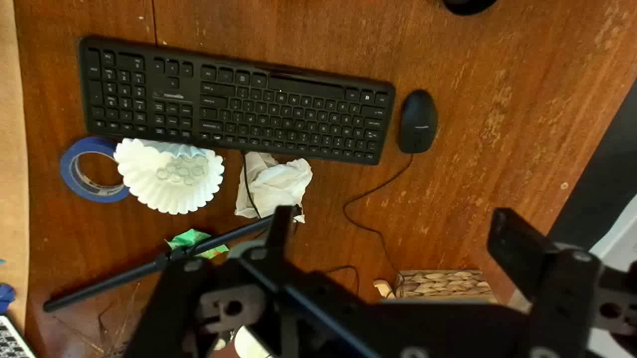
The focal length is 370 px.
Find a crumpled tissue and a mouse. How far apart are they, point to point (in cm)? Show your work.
Crumpled tissue: pixel (278, 185), depth ~ 62.4 cm
Mouse: pixel (417, 121), depth ~ 58.9 cm
Offset in the image plane ~ 25.1 cm
Depth offset = 62.4 - 58.9 = 3.5 cm
Total distance = sqrt(offset in the image plane**2 + depth offset**2) = sqrt(25.1**2 + 3.5**2) = 25.3 cm
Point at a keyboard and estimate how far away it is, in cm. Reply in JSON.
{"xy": [237, 101], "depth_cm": 54.4}
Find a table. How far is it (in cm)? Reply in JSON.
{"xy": [448, 213], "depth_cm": 73.0}
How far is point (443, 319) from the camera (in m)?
0.090
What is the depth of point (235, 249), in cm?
68.7
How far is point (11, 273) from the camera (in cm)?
68.9
